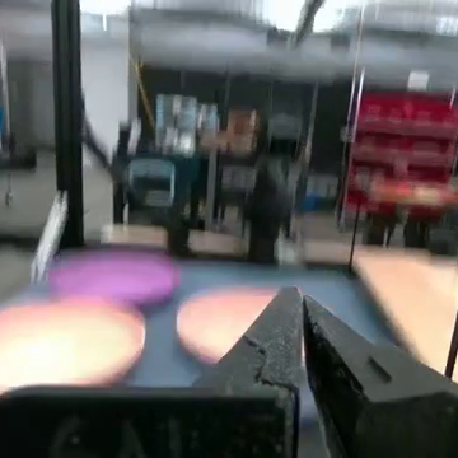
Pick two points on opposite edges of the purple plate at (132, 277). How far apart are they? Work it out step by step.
Actual size ≈ 19.3 cm
Edges: (50, 271), (178, 281)
Size in pixels = √((178 − 50)² + (281 − 271)²) = 128 px
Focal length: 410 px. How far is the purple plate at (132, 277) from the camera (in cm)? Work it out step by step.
Distance from the camera = focal length × actual size ÷ size in pixels = 410 × 19.3 ÷ 128 = 61.8 cm
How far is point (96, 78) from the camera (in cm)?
358.1
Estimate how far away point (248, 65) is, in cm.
358.5
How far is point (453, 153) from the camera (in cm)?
375.9
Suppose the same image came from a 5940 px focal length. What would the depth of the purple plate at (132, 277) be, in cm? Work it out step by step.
Distance from the camera = focal length × actual size ÷ size in pixels = 5940 × 19.3 ÷ 128 = 895.6 cm
